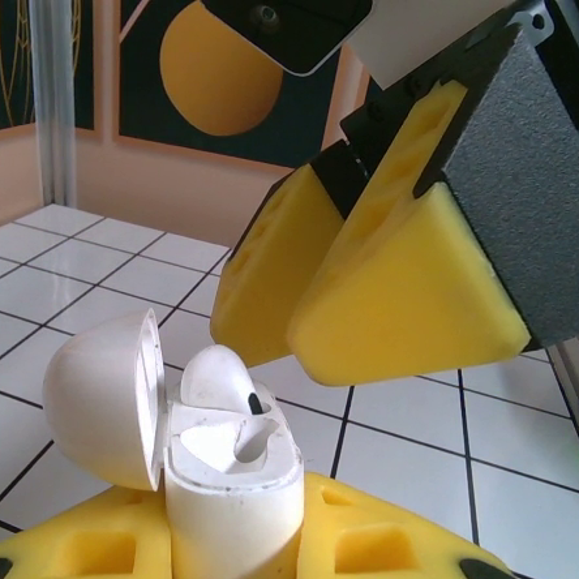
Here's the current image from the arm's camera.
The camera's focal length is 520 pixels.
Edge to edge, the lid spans 1.9 centimeters.
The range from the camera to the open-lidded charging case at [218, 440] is 8.1 centimeters.
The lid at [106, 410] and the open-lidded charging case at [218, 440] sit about 1.8 centimeters from each other.
